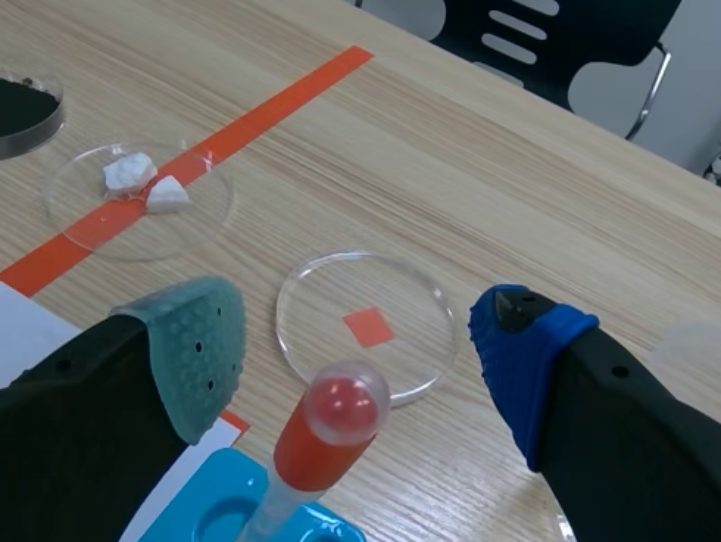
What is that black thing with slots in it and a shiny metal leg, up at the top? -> A chair
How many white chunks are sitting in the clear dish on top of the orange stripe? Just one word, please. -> Two
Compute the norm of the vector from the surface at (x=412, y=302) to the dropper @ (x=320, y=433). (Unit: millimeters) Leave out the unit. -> 212
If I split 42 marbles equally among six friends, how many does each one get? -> Each friend gets seven marbles.
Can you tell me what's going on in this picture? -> Two dark gripper fingers with green and blue tip covers reach over a wood-grain table holding clear round dishes, a red-banded tube with a rounded top and a bright blue holder.
